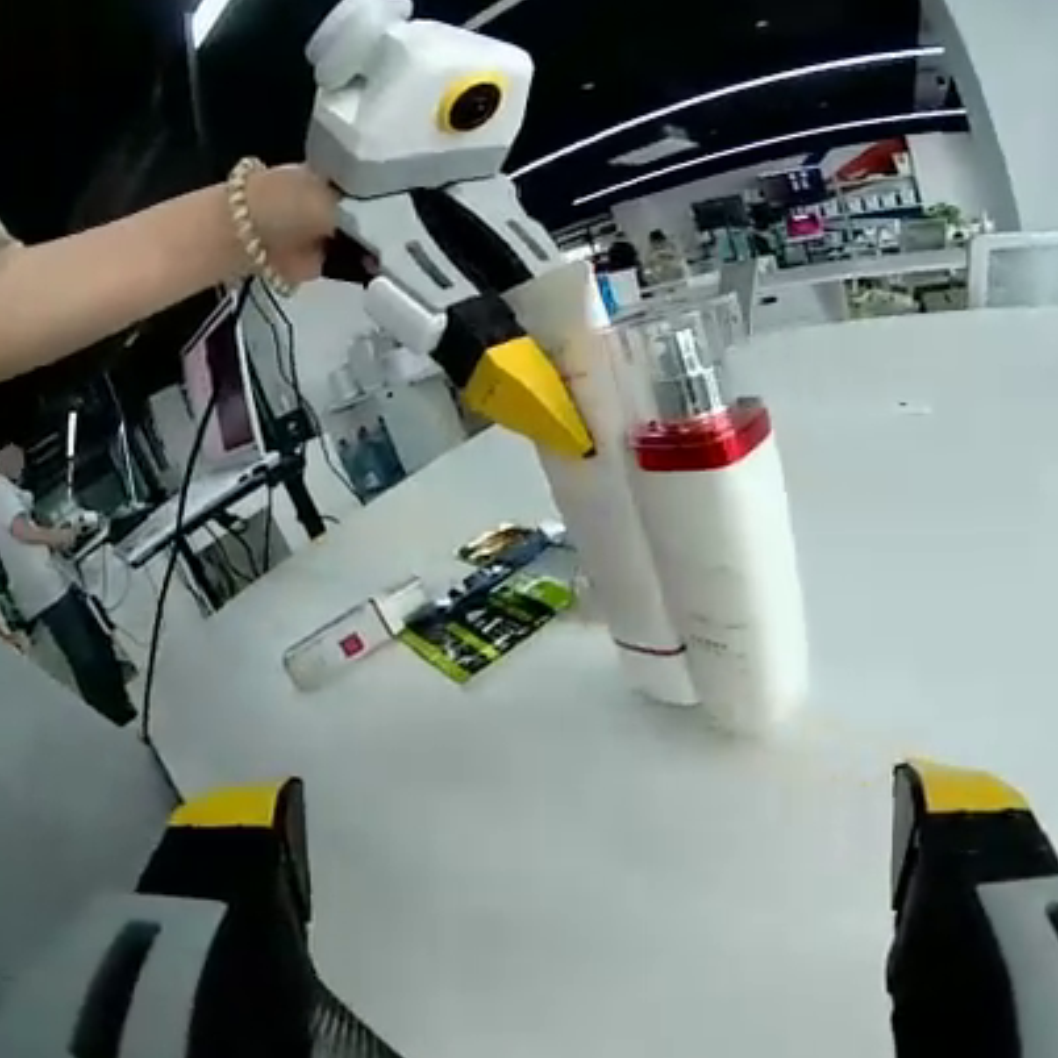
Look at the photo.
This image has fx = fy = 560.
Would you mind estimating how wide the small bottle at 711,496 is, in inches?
1.8 inches
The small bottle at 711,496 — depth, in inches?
6.3 inches
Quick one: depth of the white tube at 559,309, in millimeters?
178 millimeters
